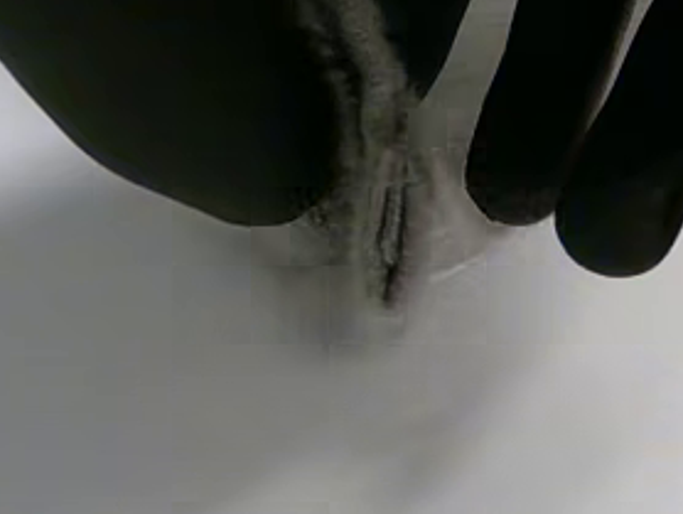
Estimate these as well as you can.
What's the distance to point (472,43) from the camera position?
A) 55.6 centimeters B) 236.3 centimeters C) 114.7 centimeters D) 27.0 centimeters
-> D
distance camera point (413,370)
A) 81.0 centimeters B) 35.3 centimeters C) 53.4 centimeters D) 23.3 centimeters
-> D
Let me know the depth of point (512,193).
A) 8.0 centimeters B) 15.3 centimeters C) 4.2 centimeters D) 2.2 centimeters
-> B
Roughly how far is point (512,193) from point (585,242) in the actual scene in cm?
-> 1.6 centimeters.
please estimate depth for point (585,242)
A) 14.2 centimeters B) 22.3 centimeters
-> A
